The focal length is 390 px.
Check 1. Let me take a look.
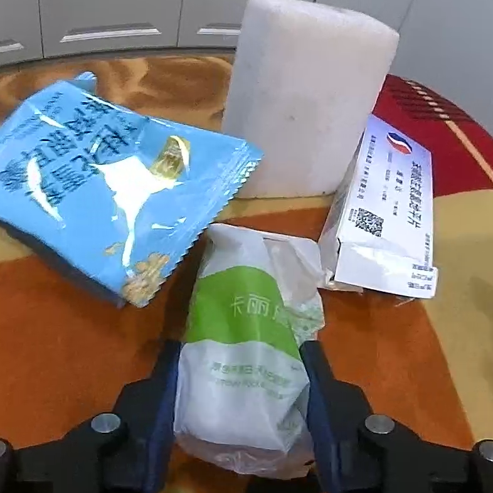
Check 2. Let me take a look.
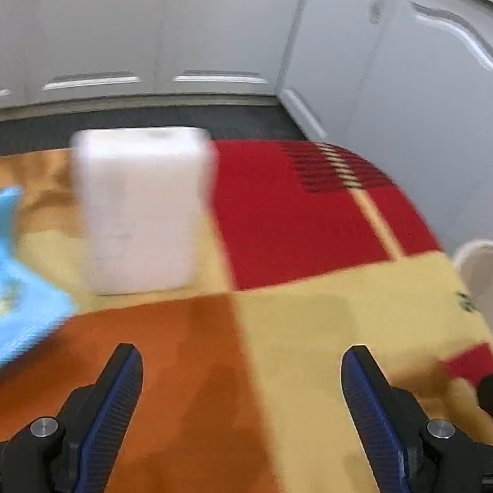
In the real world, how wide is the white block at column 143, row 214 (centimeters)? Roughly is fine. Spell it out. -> Six centimetres
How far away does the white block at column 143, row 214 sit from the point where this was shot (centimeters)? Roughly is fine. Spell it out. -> Seventeen centimetres
